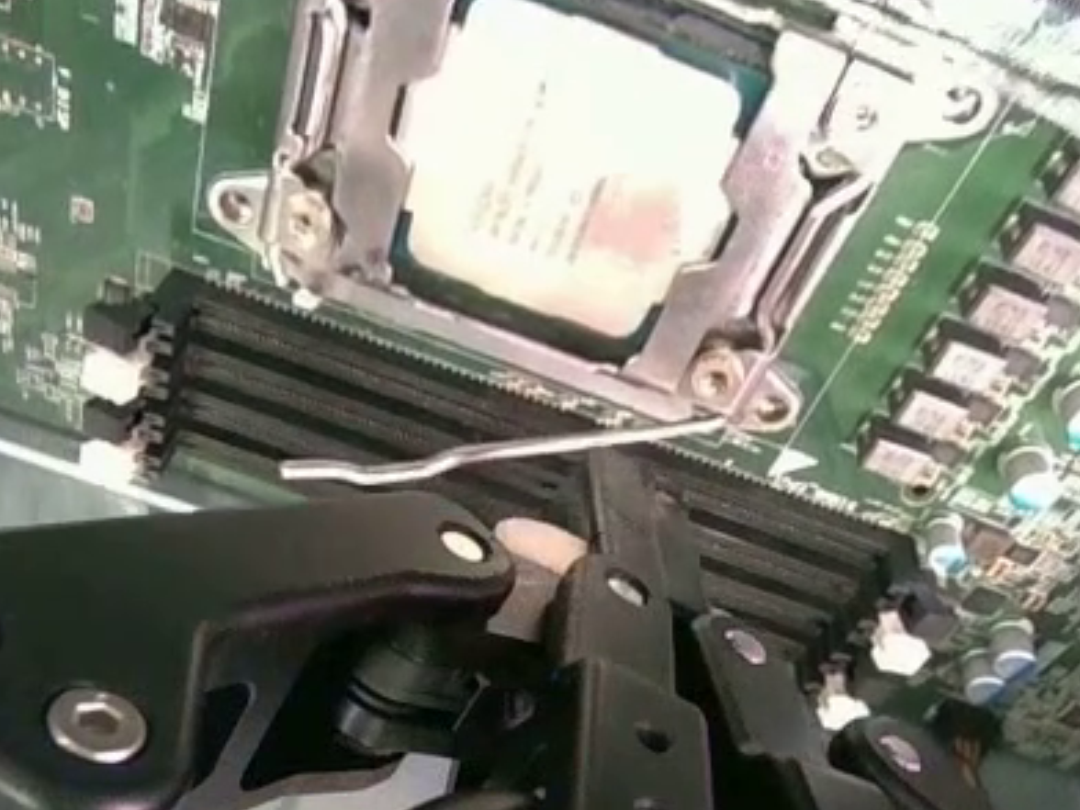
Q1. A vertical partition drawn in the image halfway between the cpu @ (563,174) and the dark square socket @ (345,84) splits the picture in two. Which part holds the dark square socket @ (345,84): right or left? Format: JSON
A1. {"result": "left"}

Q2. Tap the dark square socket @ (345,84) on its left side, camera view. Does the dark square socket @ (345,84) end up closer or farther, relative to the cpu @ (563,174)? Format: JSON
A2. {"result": "closer"}

